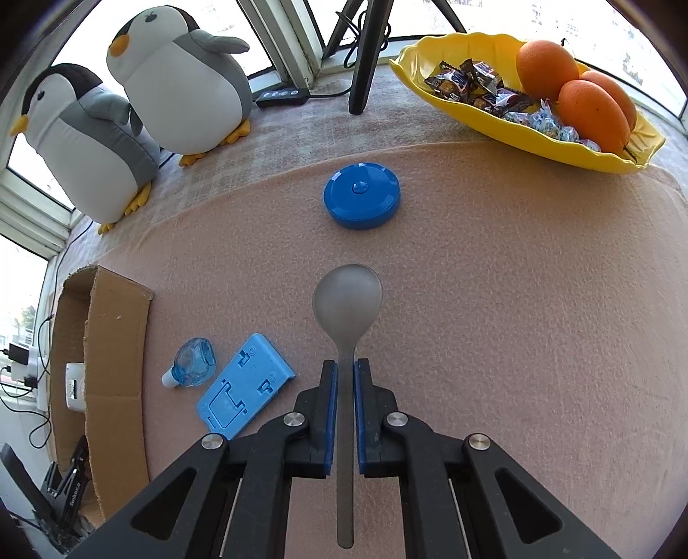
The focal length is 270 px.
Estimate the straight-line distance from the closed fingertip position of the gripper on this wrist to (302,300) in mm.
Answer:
56

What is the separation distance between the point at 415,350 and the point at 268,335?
0.291 ft

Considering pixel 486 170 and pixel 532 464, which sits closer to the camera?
pixel 532 464

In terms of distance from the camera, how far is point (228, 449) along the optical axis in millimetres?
62

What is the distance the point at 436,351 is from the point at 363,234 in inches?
3.31

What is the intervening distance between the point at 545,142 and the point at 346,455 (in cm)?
19.8

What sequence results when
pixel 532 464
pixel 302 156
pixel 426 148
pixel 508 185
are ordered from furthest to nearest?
pixel 302 156
pixel 426 148
pixel 508 185
pixel 532 464

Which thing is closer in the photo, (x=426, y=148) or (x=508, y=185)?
(x=508, y=185)

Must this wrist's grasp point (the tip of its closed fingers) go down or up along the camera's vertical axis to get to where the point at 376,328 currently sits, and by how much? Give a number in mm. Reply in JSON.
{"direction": "up", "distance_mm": 20}

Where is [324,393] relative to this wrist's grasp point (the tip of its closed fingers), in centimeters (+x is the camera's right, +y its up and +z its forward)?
(-0.8, 0.3, -3.9)

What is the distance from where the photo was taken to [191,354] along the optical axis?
0.157m

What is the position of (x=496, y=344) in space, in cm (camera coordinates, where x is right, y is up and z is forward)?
(8.2, -2.5, 12.7)

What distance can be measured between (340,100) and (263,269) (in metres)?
0.195

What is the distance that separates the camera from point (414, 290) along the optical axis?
0.147m

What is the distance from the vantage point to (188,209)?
8.68 inches

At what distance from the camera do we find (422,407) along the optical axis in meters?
0.128

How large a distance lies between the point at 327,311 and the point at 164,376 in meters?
0.144

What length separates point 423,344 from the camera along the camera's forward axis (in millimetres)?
137

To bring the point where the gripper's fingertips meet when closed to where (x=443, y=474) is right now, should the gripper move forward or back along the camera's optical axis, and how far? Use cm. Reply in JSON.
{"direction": "back", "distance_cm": 7.8}

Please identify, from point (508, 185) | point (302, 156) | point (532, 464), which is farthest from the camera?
point (302, 156)

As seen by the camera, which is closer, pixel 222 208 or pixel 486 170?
pixel 486 170

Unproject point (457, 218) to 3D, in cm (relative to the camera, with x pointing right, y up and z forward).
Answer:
(7.1, 5.1, 15.2)

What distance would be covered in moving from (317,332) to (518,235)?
0.460ft

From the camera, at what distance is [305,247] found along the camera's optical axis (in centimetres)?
17.2

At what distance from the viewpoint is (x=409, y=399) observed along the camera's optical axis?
0.131 m

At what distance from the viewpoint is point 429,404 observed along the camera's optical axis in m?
0.127

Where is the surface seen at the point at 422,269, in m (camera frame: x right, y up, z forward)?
(0.044, 0.017, 0.149)
